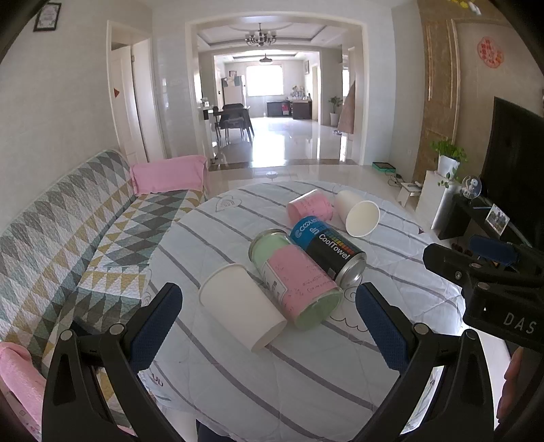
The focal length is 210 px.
Work out how far point (240, 278) is from the camera's viewpoint. Reply in plain English.
Point (240, 278) sits about 227 mm away.
Work out how far point (386, 84) is from the camera's viewpoint. Reply in plain English.
Point (386, 84) sits about 1981 mm away.
Work out how far point (384, 343) is from the camera's viewpoint. Reply in plain English.
Point (384, 343) sits about 68 mm away.
Work out how far point (381, 171) is from the camera's viewpoint. Reply in plain English.
Point (381, 171) sits about 2473 mm away.
Work out how far point (140, 191) is from the camera's viewpoint. Reply in plain English.
Point (140, 191) sits about 1371 mm away.
